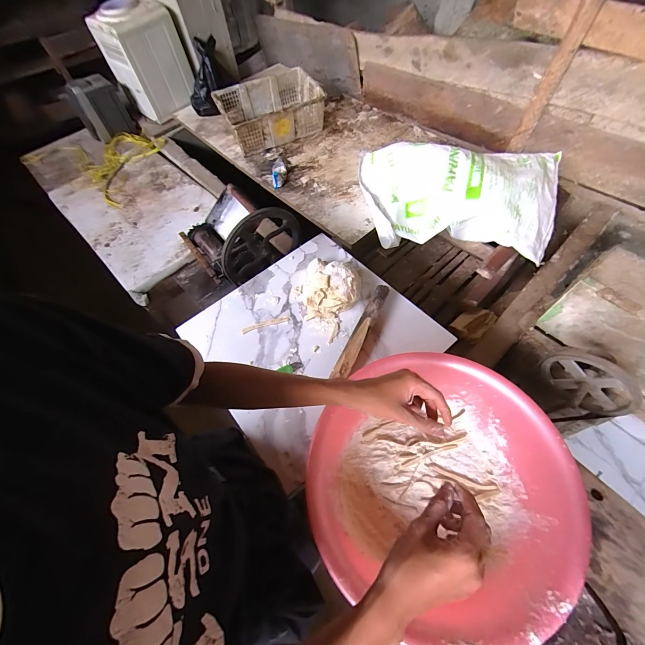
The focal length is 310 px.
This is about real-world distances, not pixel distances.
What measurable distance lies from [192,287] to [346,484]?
0.865 metres

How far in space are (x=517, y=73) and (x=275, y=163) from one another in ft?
3.256

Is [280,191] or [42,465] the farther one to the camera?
[280,191]

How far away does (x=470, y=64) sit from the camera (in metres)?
1.256

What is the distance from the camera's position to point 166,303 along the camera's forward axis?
133.8 centimetres

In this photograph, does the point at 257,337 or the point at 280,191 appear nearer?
the point at 257,337

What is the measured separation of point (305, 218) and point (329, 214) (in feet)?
0.323

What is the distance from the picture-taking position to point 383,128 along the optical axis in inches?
59.59

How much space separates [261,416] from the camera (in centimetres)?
65.9

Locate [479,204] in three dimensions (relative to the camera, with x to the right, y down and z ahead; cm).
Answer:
(50.6, -37.9, 100.9)

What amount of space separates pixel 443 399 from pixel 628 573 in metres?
0.450

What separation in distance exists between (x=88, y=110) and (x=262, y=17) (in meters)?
1.084

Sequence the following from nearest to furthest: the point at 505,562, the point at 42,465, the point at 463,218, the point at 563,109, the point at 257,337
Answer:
the point at 42,465 < the point at 505,562 < the point at 257,337 < the point at 463,218 < the point at 563,109

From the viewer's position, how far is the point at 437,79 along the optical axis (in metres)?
1.396

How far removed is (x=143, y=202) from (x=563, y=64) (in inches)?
66.68

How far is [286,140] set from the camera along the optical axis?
1450mm

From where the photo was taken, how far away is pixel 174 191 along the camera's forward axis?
55.52 inches

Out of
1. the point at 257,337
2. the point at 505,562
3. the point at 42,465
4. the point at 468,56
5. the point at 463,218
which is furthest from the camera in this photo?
the point at 468,56

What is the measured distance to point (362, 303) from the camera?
0.784 meters

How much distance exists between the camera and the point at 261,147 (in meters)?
1.469

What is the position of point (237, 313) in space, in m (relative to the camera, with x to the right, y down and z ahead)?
(-0.219, -0.024, 0.805)

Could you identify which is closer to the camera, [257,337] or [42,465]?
[42,465]

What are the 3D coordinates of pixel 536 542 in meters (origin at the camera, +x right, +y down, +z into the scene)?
(0.329, 0.338, 0.482)
